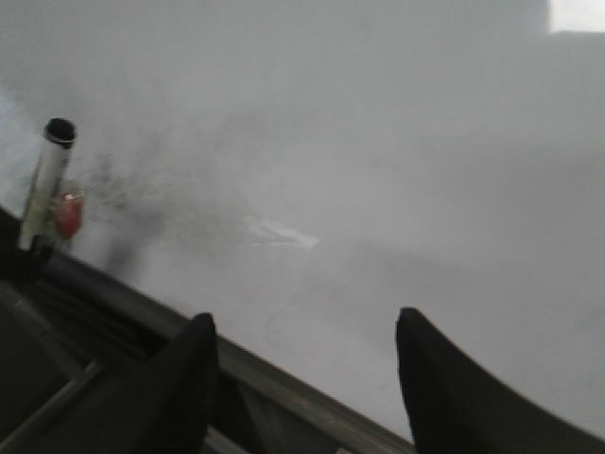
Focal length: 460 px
how far till the fingertips are even with the marker
[1] 29.3cm
[2] 16.5cm
-> 2
lateral delta fingertips to the marker
[1] left: 15.4cm
[2] right: 15.4cm
-> 1
